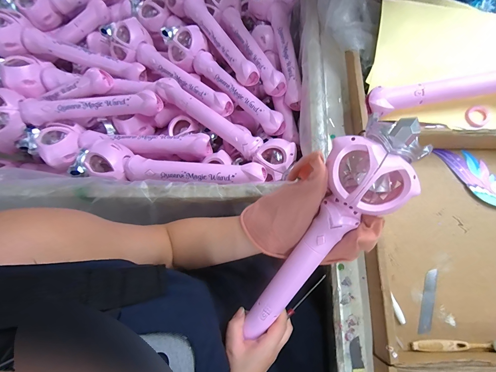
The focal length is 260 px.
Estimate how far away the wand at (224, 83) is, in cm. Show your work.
Edges: (164, 27), (282, 132)
Real size ≈ 35.3 cm
Size in the image = √((282 - 164)² + (132 - 27)²) = 158 px
Depth = focal length × real size / size in the image = 260 × 35.3 / 158 = 58.1 cm
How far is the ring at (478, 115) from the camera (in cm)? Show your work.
Edges: (464, 116), (489, 116)
Real size ≈ 4.4 cm
Size in the image = 489 - 464 = 25 px
Depth = focal length × real size / size in the image = 260 × 4.4 / 25 = 45.8 cm
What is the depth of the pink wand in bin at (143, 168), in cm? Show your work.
Edges: (84, 155), (265, 177)
Real size ≈ 34.1 cm
Size in the image = √((265 - 84)² + (177 - 155)²) = 182 px
Depth = focal length × real size / size in the image = 260 × 34.1 / 182 = 48.7 cm
